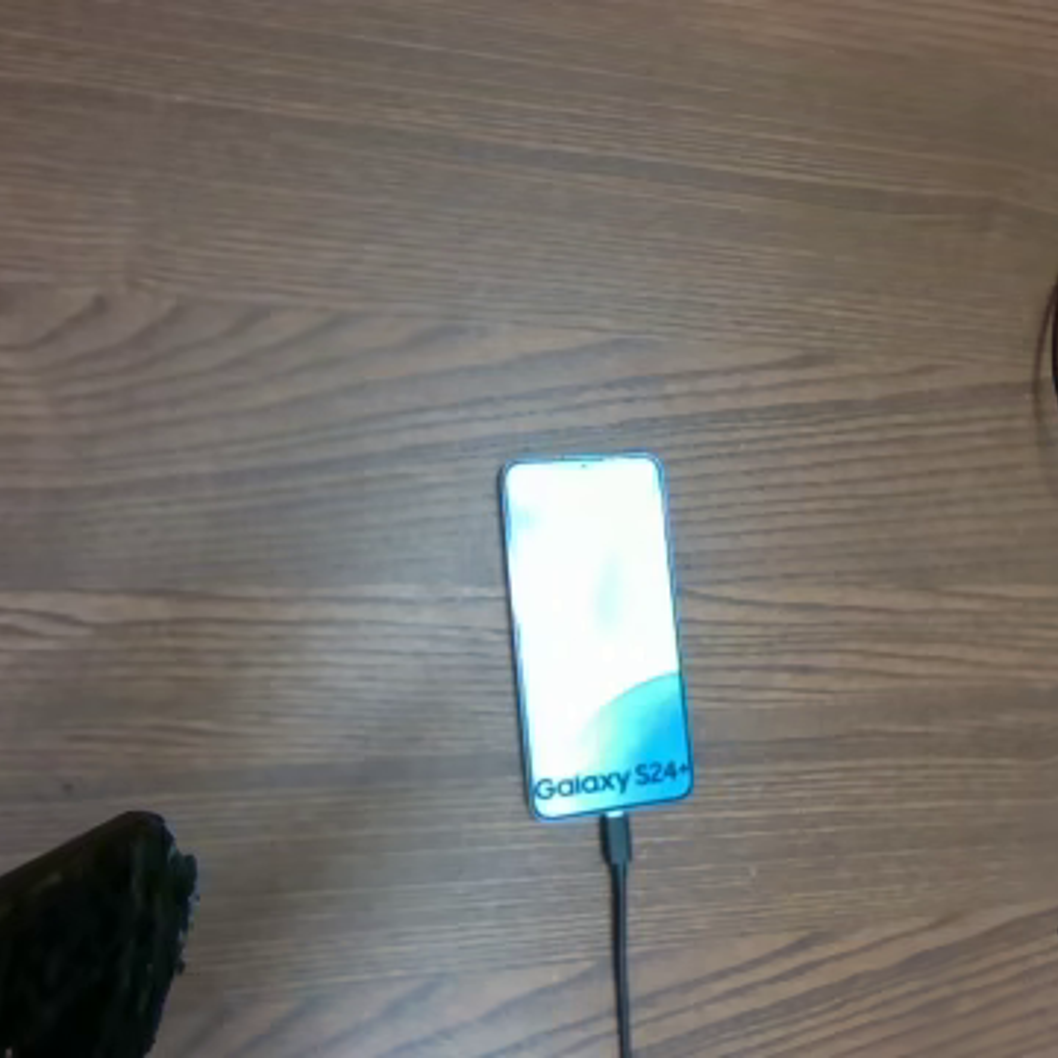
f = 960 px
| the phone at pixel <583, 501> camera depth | 43.3 centimetres |
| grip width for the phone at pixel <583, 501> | 7.2 centimetres |
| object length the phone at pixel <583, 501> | 15.7 centimetres |
